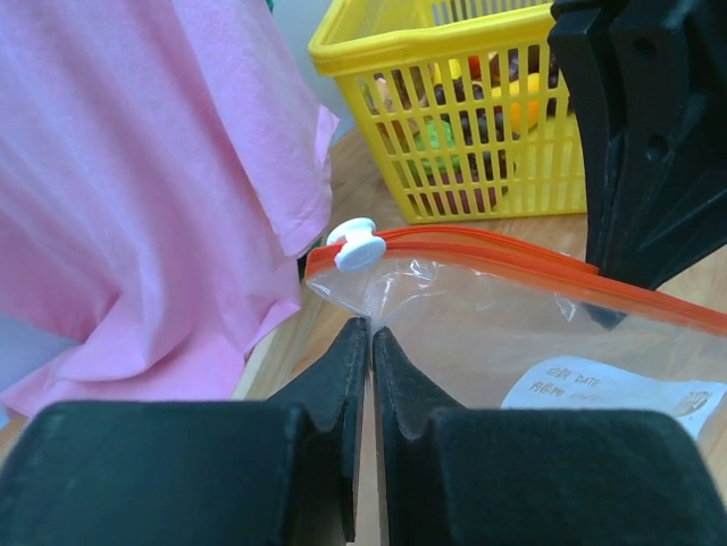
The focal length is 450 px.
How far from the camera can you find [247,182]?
336 millimetres

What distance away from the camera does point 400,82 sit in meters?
0.383

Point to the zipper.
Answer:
(477,240)

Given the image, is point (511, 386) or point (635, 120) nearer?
point (635, 120)

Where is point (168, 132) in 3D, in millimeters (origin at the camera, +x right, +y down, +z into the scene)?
(-139, -100, 304)

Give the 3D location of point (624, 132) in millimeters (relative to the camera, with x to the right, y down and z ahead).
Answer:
(92, -53, 160)

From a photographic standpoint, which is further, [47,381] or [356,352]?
[47,381]

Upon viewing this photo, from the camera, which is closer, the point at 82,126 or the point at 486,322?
the point at 486,322

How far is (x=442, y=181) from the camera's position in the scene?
47.0cm

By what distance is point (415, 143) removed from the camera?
1.413ft

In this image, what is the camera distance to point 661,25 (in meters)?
0.121

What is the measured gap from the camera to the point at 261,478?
36 mm

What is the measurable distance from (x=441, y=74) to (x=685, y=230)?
246 millimetres

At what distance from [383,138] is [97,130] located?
0.243 meters

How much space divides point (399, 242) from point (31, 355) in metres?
0.586

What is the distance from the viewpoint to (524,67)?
1.128 feet

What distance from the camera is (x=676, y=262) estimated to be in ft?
0.591

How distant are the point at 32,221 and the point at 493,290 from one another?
0.450 m
